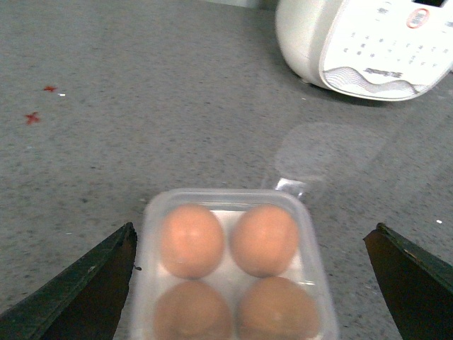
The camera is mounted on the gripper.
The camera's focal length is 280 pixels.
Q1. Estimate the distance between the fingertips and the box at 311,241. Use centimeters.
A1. 9.9 centimeters

